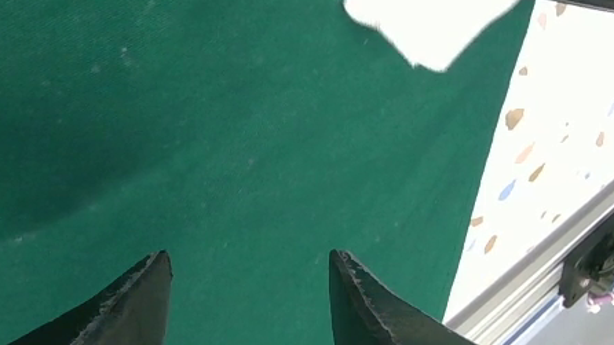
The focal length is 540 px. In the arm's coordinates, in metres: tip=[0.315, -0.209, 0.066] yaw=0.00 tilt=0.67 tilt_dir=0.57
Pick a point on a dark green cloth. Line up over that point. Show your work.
Dark green cloth: at (101, 59)
Where the gripper would land: (173, 179)
Offset right in the image ≈ -0.019 m
Offset up in the image ≈ 0.046 m
Image right, in the arm's axes = (cos(yaw), sin(yaw)) = (cos(0.00), sin(0.00)) = (1.000, 0.000)
Image up, in the arm's axes = (-sin(yaw), cos(yaw)) = (0.000, 1.000)
Move = offset right · image right + offset up · image up = -0.019 · (1.000, 0.000) + 0.046 · (0.000, 1.000) = (-0.019, 0.046) m
Target = tip + move = (0.315, -0.209) + (-0.019, 0.046) = (0.296, -0.163) m
Length of the move = √((-0.019)² + 0.046²) = 0.050 m
Already lined up (within 0.02 m)? 0.050 ≥ 0.02, so no
